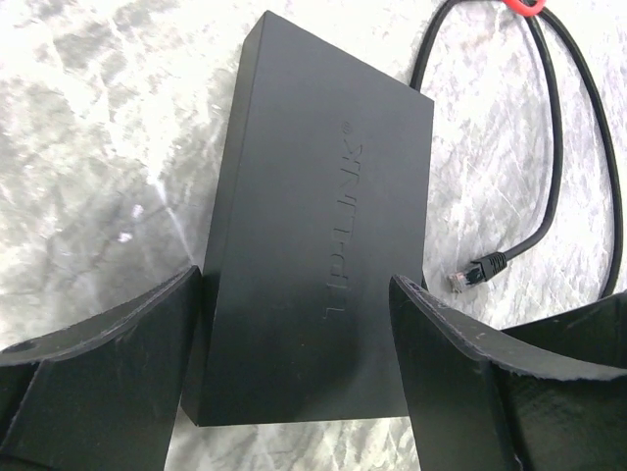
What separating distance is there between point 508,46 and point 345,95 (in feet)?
0.672

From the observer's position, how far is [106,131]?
0.142m

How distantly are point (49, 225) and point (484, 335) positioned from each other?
0.457 ft

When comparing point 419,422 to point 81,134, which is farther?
point 81,134

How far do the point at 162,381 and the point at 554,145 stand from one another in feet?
1.115

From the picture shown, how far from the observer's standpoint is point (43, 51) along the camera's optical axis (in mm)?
134

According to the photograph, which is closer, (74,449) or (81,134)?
(74,449)

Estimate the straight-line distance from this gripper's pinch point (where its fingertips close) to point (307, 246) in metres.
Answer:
0.015

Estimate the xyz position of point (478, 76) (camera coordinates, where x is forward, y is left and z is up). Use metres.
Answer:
(0.268, -0.117, 0.114)

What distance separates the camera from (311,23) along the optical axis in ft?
0.641

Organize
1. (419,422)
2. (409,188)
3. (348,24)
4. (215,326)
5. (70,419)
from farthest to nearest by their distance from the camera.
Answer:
(348,24), (409,188), (215,326), (419,422), (70,419)

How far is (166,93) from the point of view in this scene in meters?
0.154

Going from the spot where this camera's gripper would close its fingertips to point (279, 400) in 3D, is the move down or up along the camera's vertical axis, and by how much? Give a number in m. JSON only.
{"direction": "down", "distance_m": 0.041}

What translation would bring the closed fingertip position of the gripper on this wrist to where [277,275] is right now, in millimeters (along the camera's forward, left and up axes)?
(-7, 7, 4)

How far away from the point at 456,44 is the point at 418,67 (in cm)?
5.3

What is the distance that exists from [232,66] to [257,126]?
0.152ft

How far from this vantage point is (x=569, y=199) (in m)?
0.321

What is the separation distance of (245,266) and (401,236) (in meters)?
0.078

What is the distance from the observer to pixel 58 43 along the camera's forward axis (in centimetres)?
13.6

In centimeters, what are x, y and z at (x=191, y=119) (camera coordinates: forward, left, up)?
(15.9, 5.0, 4.9)

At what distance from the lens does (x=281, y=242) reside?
0.145 m

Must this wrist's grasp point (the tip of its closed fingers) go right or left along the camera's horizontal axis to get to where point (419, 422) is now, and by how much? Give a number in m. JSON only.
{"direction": "right", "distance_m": 0.036}

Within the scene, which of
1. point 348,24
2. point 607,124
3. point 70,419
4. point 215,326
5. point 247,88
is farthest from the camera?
point 607,124

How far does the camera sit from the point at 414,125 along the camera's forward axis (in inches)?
7.43

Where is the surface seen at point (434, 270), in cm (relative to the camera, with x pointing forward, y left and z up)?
(22.7, -7.2, -1.9)

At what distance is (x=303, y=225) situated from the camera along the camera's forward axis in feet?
0.494

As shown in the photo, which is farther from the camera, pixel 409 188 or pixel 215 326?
pixel 409 188
